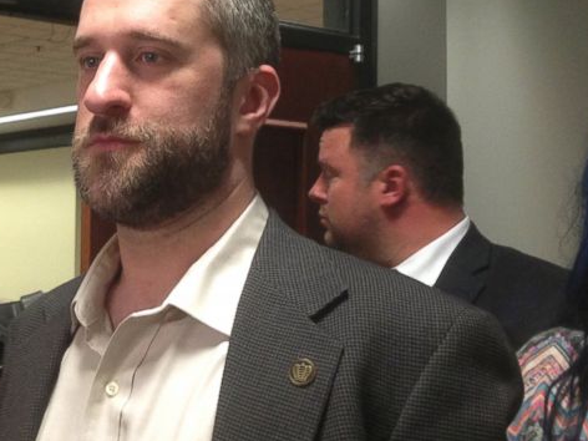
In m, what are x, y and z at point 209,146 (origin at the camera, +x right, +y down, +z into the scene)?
(-0.08, -0.07, 1.12)

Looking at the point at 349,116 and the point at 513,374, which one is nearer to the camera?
the point at 513,374

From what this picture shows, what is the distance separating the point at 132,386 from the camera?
1121 mm

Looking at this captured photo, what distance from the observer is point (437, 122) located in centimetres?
256

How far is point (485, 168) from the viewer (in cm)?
328

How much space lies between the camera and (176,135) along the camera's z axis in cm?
110

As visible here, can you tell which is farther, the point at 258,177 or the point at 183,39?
the point at 258,177

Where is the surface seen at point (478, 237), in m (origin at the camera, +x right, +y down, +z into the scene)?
(0.39, 0.03, 2.46)

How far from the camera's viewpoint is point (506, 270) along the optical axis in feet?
7.65

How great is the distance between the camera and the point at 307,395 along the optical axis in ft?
3.40

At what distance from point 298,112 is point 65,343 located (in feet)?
6.30

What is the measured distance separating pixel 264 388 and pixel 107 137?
0.96 ft

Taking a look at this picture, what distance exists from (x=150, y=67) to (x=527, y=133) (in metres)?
2.20

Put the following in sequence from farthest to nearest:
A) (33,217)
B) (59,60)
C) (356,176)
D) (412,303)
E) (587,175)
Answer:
(33,217) → (59,60) → (356,176) → (587,175) → (412,303)

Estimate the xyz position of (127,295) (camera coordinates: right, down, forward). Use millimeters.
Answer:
(-178, 81, 1203)

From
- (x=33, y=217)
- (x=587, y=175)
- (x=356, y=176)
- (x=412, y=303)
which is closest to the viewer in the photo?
(x=412, y=303)

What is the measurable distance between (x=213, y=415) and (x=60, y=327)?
265 mm

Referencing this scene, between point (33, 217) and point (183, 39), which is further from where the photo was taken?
point (33, 217)

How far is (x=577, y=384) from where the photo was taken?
1353 mm

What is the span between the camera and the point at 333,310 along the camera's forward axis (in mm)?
1094

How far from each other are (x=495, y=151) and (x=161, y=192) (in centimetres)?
226

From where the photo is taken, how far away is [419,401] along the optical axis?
1.04 metres

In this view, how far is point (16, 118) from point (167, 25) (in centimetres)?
904
